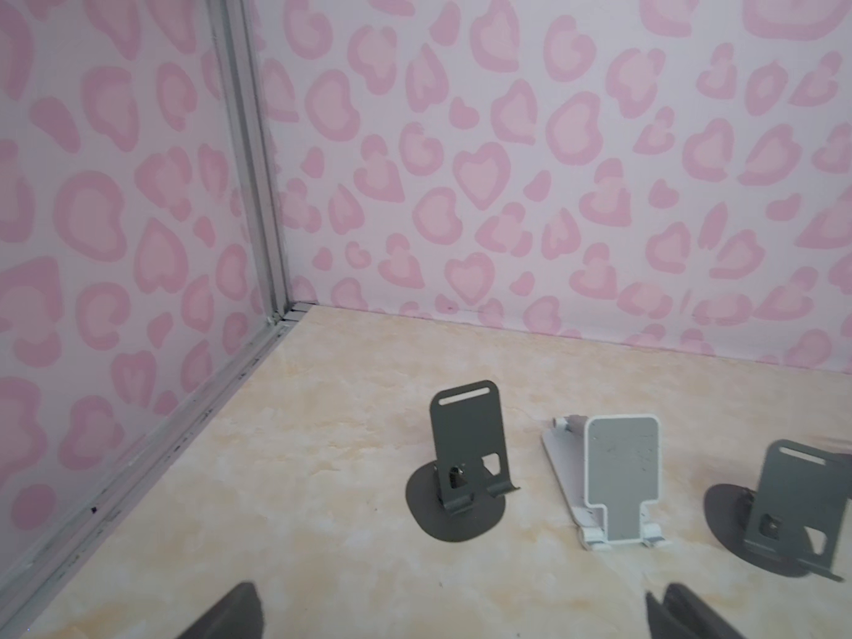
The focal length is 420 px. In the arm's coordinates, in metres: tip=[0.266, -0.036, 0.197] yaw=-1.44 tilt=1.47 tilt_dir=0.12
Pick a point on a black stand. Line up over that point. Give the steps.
Black stand: at (466, 462)
Going straight down, the gripper lands: below the image
Error right in the image ≈ 0.021 m
Error up in the image ≈ 0.174 m
Image right, in the arm's axes = (cos(yaw), sin(yaw)) = (cos(-1.44), sin(-1.44)) = (0.130, -0.991)
Image up, in the arm's axes = (-sin(yaw), cos(yaw)) = (0.991, 0.130)
Move = error right · image right + error up · image up = 0.021 · (0.130, -0.991) + 0.174 · (0.991, 0.130) = (0.175, 0.002) m
Target = tip + move = (0.266, -0.036) + (0.175, 0.002) = (0.441, -0.034) m
Length of the move = √(0.175² + 0.002²) = 0.175 m
Already lined up (within 0.02 m)? 0.175 ≥ 0.02, so no
